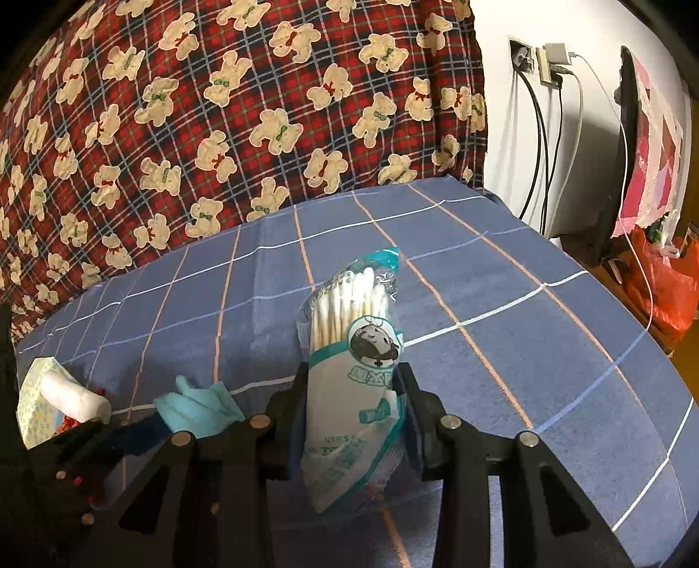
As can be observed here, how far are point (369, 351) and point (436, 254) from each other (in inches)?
6.91

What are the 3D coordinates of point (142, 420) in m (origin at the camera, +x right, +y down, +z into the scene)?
(-0.126, 0.071, 0.112)

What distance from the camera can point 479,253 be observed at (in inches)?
9.27

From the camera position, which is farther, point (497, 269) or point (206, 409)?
point (497, 269)

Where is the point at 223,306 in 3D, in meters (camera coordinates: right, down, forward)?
(-0.121, 0.005, 0.231)

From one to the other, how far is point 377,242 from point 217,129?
0.904 feet

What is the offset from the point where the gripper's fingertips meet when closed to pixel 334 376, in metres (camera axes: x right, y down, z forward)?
(-0.008, -0.009, -0.035)

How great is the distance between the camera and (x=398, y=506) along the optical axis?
0.100 m

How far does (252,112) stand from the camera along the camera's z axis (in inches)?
11.01

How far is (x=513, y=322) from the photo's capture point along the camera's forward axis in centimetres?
17.1

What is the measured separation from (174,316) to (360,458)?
24.5cm

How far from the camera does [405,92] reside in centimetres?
30.9

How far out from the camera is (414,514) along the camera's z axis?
9.5cm

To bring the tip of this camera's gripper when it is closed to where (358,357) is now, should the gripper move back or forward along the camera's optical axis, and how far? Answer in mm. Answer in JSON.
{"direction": "back", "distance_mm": 32}

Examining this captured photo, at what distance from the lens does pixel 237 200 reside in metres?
0.358

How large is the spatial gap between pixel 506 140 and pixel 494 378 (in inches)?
19.51

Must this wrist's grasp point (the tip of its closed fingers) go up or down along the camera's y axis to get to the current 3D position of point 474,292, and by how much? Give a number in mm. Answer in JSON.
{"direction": "up", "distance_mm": 44}

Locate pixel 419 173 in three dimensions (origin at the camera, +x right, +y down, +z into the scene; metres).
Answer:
(0.112, -0.216, 0.408)

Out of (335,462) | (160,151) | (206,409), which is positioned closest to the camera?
(335,462)

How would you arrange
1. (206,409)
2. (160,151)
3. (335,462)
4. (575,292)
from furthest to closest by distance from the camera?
(160,151) > (575,292) > (206,409) > (335,462)

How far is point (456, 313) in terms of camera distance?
0.188 m

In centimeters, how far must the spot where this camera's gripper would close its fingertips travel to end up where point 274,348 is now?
8.1

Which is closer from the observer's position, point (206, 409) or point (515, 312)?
point (206, 409)

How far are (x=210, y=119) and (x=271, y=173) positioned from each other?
0.127 metres

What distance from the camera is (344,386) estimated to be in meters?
0.092

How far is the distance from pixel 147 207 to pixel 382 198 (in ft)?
1.192
